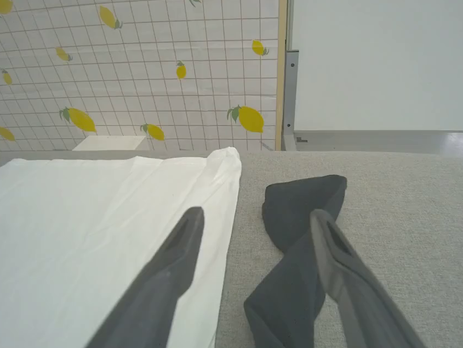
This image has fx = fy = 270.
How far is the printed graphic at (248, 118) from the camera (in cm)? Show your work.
True span ~ 10.7 cm
Edge pixels: (233, 108), (262, 128)
Apparent span = sqrt((262 - 233)**2 + (128 - 108)**2) = 35 px
Distance from the camera = focal length * true span / apparent span = 270 * 10.7 / 35 = 82.5 cm
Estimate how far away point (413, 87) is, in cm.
89.0
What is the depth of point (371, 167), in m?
0.36
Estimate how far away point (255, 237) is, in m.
0.26
